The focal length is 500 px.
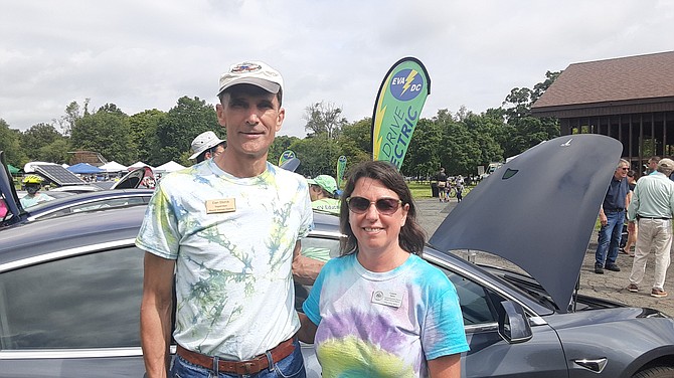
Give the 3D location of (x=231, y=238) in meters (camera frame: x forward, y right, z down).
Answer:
(1.65, -0.35, 0.16)

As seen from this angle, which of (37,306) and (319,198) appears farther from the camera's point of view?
(319,198)

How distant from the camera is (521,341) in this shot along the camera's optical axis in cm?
227

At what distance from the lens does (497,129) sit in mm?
60969

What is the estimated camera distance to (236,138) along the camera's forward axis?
174cm

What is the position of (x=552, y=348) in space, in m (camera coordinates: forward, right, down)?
(2.50, 1.07, 0.79)

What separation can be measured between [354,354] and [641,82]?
24058 mm

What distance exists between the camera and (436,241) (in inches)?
126

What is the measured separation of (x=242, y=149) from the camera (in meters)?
1.72

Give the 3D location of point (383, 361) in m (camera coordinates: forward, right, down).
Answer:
(1.59, 0.15, 0.54)

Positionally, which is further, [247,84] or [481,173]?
[481,173]

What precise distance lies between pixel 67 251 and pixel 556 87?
79.2 feet

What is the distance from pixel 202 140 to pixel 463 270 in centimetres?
443

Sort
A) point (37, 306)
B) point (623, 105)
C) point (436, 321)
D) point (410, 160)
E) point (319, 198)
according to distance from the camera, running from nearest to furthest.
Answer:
point (436, 321), point (37, 306), point (319, 198), point (623, 105), point (410, 160)

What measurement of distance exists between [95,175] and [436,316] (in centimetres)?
5103

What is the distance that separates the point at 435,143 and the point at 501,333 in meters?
55.6

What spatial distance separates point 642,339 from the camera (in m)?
2.67

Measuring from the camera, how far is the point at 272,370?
5.53 ft

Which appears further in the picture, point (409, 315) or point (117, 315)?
point (117, 315)

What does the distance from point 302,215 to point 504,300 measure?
4.11ft

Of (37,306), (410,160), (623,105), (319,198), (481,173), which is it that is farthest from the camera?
(410,160)

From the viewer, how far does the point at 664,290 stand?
6.91m

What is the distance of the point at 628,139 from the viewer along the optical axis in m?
20.7
